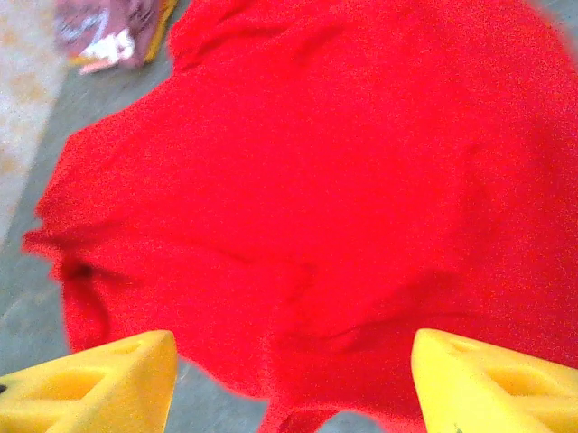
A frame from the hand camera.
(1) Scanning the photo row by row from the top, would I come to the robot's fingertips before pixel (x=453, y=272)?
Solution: No.
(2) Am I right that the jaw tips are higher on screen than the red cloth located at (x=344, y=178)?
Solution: No.
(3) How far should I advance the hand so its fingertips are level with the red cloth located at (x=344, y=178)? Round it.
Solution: Ignoring sideways offset, the red cloth is ahead of the fingertips along the tool axis by 0.17 m.
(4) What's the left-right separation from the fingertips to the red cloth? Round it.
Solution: Relative to the jaws, the side-to-side position of the red cloth is 0.04 m to the right.
